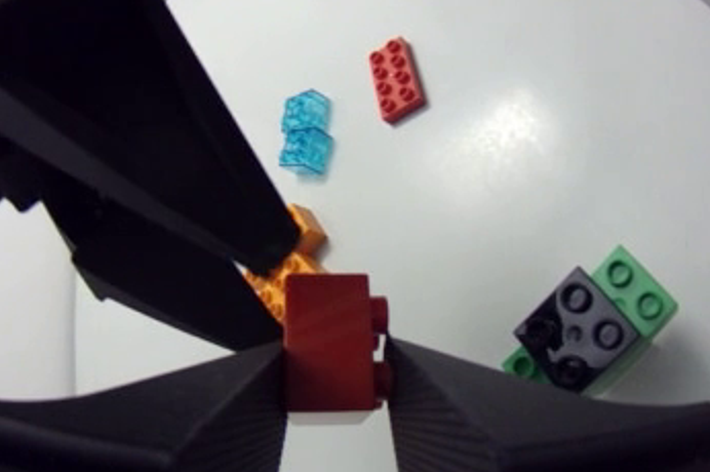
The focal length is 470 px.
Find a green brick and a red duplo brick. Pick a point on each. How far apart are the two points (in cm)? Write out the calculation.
Green brick: at (624, 280), depth ~ 13.3 cm
Red duplo brick: at (337, 321), depth ~ 11.4 cm
Offset across the image ~ 9.6 cm
Depth offset = 13.3 - 11.4 = 1.9 cm
Straight-line distance = sqrt(offset across the image**2 + depth offset**2) = sqrt(9.6**2 + 1.9**2) = 9.8 cm
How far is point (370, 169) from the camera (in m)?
0.318
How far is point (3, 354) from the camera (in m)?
0.596
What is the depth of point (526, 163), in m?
0.237
